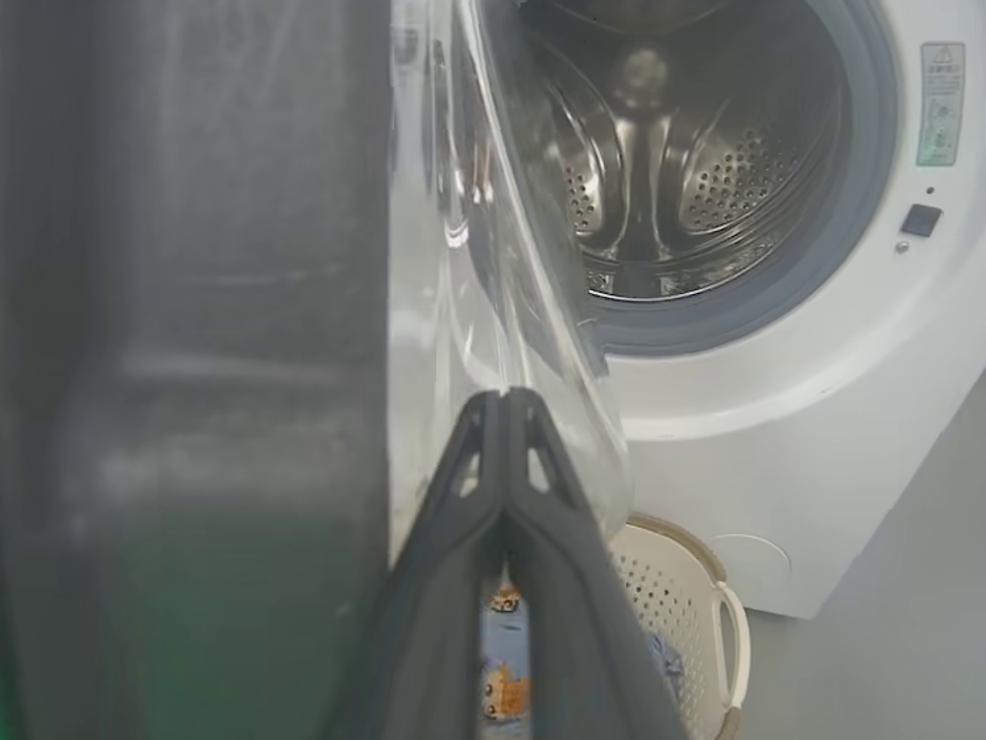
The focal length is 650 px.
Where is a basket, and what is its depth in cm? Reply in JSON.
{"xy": [670, 567], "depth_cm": 59.3}
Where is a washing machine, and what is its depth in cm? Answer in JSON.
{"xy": [816, 0], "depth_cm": 39.0}
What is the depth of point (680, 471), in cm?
57.6
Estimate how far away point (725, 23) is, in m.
0.445
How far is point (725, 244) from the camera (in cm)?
51.5
